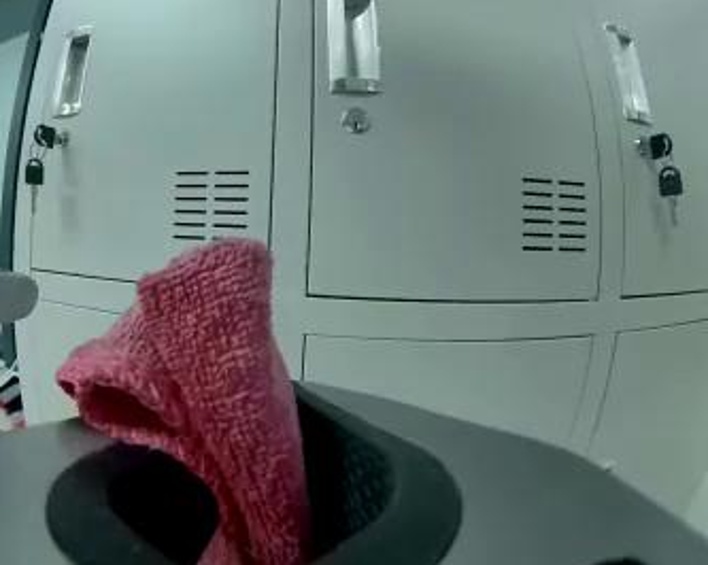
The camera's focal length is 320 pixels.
If you stretched a string from the point at <285, 130> straight to the locker doors at <436, 117>, how long would it be in centimeters? Leave out the unit. Answer: 12.5
Could you tell me how far apart the point at <511, 370> and the point at <502, 79> really are in centimeters? Leave out the unit. Answer: 24.7
Based on this photo, what's the distance between the point at <379, 294> and the point at <494, 32> in centimeters? Leave out the unit. Answer: 25.6
